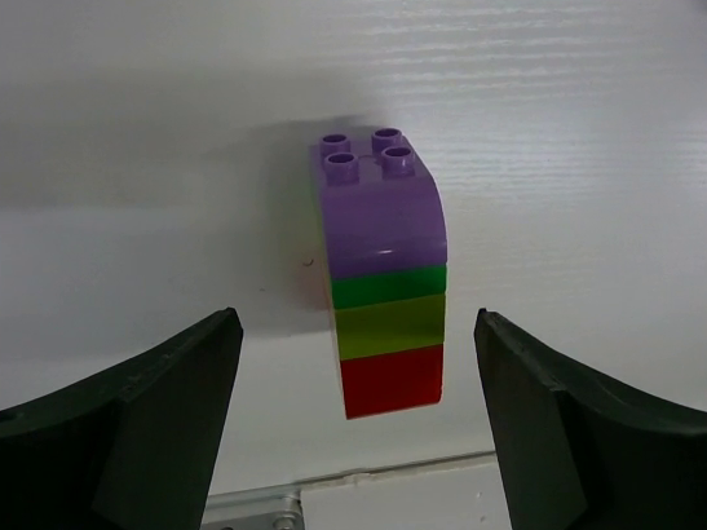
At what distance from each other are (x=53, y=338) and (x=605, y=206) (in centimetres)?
23.0

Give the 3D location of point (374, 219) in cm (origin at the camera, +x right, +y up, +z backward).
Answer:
(0.5, 1.1, -12.4)

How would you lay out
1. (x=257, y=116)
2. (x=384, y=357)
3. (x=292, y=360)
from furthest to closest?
(x=292, y=360)
(x=257, y=116)
(x=384, y=357)

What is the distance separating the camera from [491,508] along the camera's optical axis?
31.3 centimetres

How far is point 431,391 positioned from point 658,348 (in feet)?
0.567

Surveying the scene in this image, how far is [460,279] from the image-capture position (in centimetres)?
21.7

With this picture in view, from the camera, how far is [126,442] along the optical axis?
8.5 centimetres

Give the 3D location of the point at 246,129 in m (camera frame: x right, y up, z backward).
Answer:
(-0.036, 0.045, -0.169)

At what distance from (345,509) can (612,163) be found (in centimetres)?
22.9

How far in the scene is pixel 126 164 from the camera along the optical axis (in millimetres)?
170

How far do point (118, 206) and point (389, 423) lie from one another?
165 millimetres

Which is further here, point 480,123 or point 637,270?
point 637,270

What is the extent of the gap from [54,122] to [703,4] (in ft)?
0.719

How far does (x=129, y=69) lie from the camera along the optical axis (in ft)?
0.507

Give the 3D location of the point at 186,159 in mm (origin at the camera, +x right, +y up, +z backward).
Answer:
(-56, 35, -172)

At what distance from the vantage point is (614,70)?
175mm

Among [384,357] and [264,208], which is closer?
[384,357]

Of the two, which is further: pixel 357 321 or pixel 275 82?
pixel 275 82

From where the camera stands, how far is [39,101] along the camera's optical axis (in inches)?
6.15

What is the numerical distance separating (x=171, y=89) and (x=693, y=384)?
1.014 ft

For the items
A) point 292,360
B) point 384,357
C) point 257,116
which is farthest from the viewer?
point 292,360

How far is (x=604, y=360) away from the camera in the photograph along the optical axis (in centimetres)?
26.0

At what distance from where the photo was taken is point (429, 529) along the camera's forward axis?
1.029 feet
